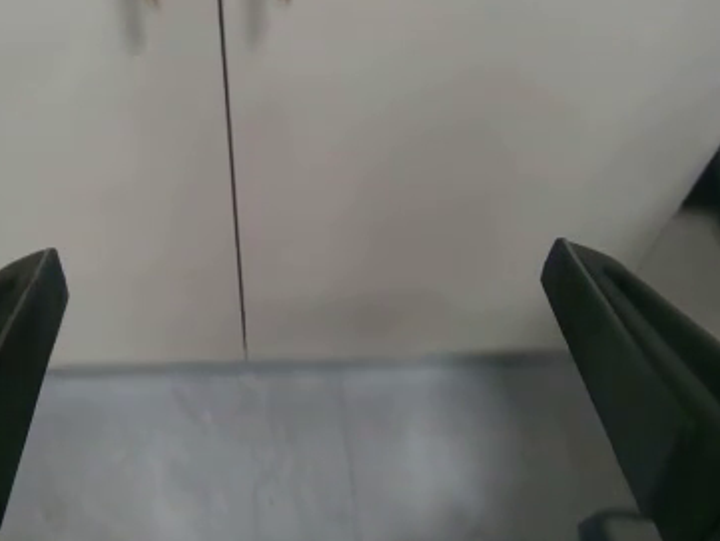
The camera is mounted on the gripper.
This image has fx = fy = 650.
camera-to-pixel (429, 504) distance:
0.765m
camera-to-pixel (244, 88) distance:
0.464m
camera-to-pixel (535, 416) distance:
0.860m
camera-to-pixel (324, 272) distance:
0.637m
